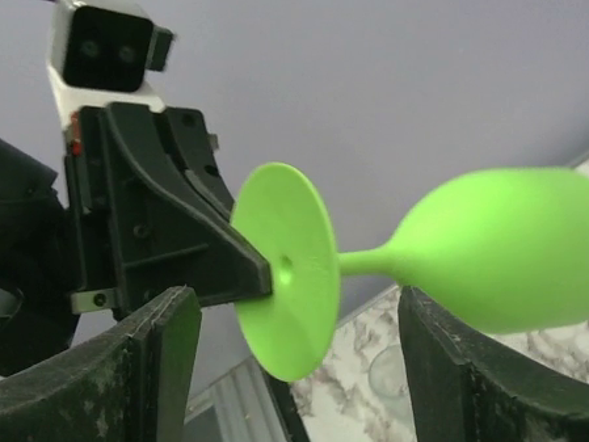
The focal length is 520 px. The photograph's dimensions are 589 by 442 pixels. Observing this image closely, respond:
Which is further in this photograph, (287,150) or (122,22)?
(287,150)

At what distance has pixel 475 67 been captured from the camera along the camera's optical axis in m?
0.719

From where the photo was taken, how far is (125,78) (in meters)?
0.265

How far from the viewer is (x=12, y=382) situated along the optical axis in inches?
3.30

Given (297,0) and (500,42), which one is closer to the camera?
(297,0)

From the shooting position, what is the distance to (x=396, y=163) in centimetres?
74.9

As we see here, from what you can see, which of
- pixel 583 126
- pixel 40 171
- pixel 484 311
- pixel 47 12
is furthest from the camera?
pixel 583 126

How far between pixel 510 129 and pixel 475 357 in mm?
778

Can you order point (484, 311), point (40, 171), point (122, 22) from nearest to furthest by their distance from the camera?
1. point (484, 311)
2. point (122, 22)
3. point (40, 171)

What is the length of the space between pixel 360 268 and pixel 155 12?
1.598ft

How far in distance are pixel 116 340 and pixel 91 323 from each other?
673 millimetres

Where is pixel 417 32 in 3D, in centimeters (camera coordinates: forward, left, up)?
(67.0, -16.2, 24.7)

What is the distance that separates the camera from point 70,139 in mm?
243

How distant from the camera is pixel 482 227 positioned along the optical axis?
0.632ft

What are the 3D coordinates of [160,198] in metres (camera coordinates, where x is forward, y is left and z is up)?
(0.225, 0.058, 0.010)

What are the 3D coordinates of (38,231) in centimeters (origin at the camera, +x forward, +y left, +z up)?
(29.4, 14.4, -0.6)

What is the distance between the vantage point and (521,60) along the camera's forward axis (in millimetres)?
735

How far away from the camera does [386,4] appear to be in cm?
64.1

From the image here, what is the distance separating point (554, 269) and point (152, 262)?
0.166 metres

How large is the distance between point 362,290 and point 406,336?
68.9cm

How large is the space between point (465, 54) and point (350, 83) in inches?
6.80

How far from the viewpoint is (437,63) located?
698 millimetres

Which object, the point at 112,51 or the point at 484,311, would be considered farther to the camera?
the point at 112,51
